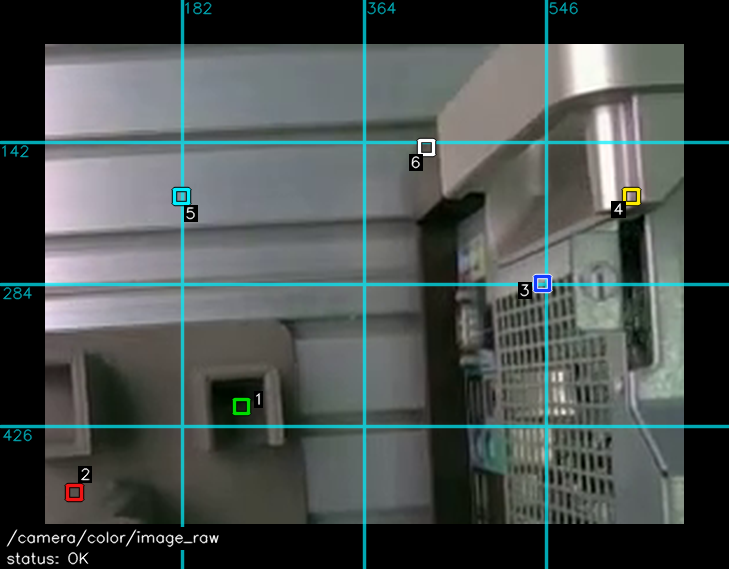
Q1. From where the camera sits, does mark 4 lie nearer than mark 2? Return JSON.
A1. {"result": true}

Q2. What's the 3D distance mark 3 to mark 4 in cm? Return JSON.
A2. {"result_cm": 6}

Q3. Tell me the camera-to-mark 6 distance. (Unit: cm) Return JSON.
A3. {"result_cm": 36}

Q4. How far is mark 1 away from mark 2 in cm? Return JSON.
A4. {"result_cm": 8}

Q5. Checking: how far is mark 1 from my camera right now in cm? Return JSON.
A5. {"result_cm": 35}

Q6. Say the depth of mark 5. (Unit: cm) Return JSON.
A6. {"result_cm": 38}

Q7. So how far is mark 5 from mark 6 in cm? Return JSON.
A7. {"result_cm": 10}

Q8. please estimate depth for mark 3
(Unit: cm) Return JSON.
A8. {"result_cm": 29}

